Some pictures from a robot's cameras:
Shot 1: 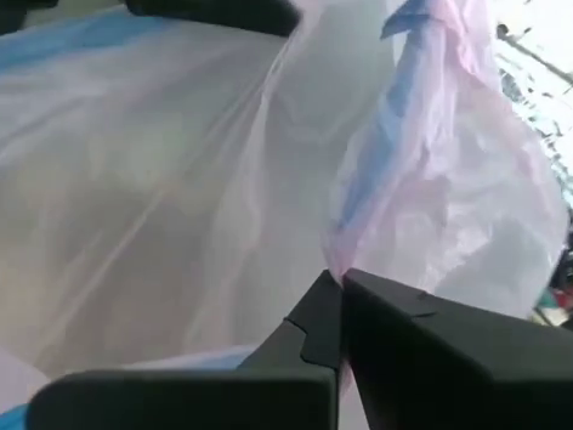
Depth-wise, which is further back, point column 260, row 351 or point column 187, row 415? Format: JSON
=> {"result": "point column 260, row 351"}
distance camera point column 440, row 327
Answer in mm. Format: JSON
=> {"result_mm": 57}
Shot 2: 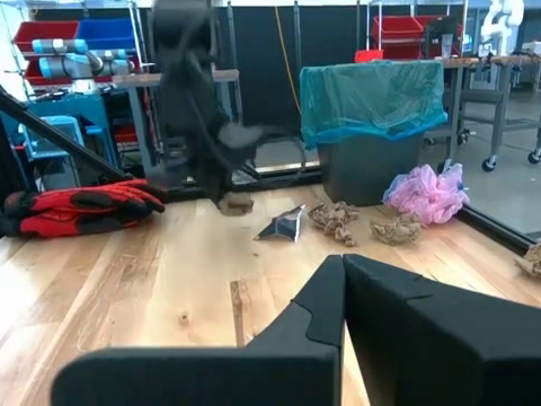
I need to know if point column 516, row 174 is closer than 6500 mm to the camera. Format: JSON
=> {"result": true}
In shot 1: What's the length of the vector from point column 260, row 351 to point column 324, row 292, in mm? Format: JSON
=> {"result_mm": 27}
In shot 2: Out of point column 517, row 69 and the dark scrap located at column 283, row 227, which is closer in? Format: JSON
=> {"result": "dark scrap located at column 283, row 227"}
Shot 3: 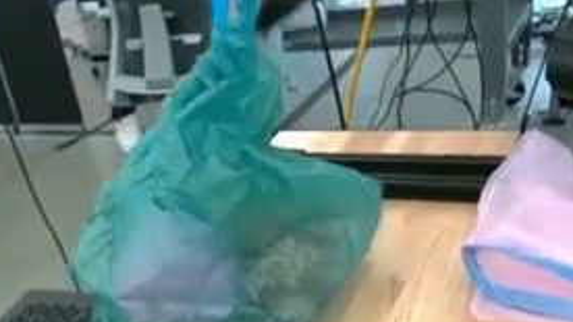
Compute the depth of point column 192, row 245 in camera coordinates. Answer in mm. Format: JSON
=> {"result_mm": 498}
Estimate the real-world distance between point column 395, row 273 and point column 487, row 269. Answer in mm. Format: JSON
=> {"result_mm": 87}
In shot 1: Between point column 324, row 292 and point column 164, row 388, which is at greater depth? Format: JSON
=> {"result": "point column 324, row 292"}
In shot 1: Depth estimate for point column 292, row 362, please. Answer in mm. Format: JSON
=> {"result_mm": 60}
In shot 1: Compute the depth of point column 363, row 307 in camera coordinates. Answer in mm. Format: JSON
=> {"result_mm": 79}
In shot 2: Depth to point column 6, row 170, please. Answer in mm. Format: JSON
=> {"result_mm": 675}
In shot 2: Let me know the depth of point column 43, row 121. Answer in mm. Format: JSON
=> {"result_mm": 678}
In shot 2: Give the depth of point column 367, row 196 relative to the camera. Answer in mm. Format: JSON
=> {"result_mm": 619}
